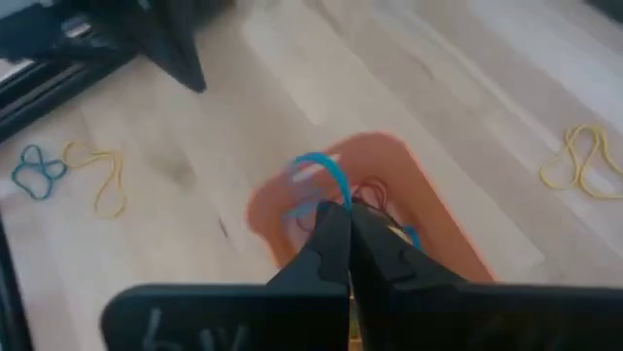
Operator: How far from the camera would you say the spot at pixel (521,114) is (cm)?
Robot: Around 32.8 centimetres.
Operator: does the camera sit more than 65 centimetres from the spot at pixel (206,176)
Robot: No.
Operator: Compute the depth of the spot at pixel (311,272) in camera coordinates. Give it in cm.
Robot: Around 6.4 centimetres.
